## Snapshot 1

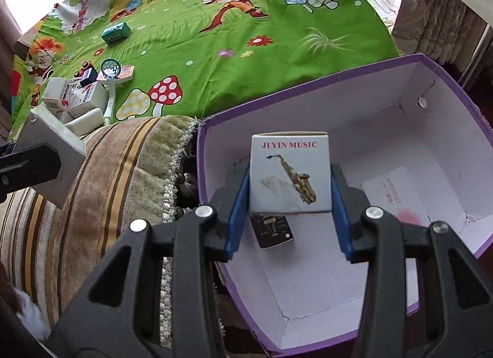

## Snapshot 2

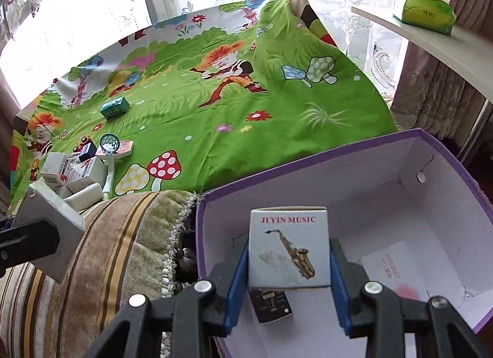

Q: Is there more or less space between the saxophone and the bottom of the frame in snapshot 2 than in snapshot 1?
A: less
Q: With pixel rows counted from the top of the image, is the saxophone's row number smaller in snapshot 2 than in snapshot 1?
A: no
